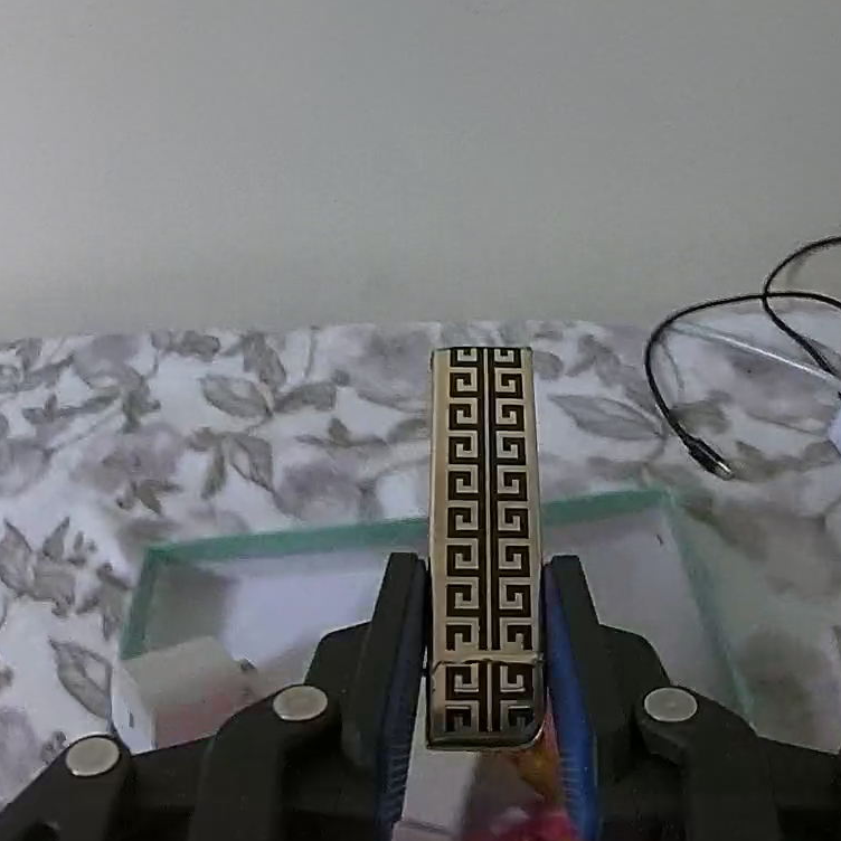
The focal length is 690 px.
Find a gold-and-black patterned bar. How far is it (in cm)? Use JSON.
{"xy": [484, 697], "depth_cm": 10.6}
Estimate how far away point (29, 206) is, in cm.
42.3
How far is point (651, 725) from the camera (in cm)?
7.6
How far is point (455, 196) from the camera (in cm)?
41.2
